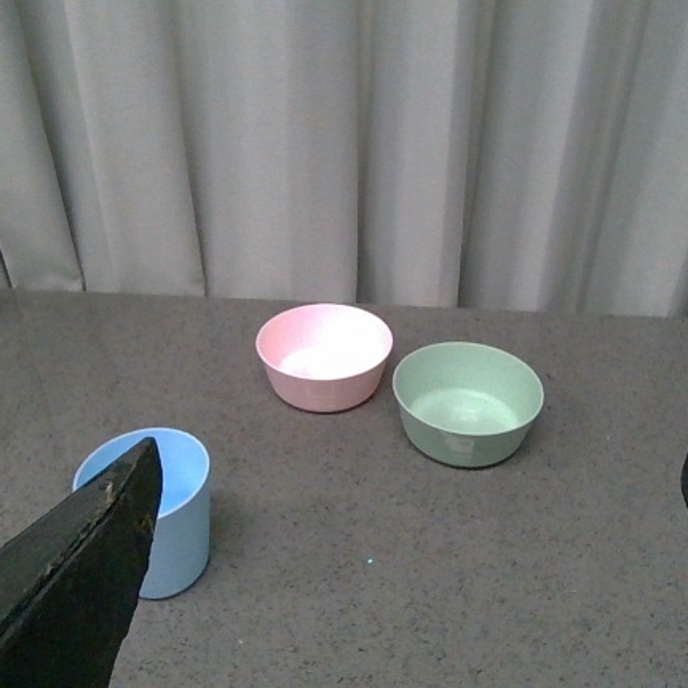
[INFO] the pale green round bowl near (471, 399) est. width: 113 mm
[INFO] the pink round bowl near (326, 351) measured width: 113 mm
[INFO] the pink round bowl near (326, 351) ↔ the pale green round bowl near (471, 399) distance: 148 mm
